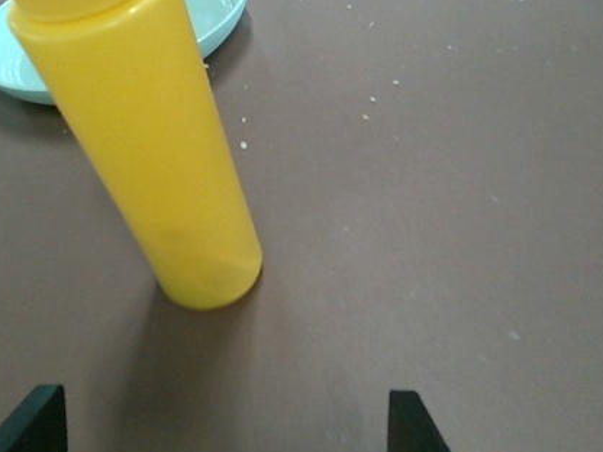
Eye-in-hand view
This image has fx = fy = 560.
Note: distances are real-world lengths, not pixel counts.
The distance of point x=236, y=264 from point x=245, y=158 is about 8.8 cm.
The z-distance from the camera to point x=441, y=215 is 25.4 cm.
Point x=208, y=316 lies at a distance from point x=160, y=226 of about 5.6 cm.
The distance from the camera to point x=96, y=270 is 25.8 cm.
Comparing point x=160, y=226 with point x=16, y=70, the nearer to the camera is point x=160, y=226.
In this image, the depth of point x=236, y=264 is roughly 22.4 cm.
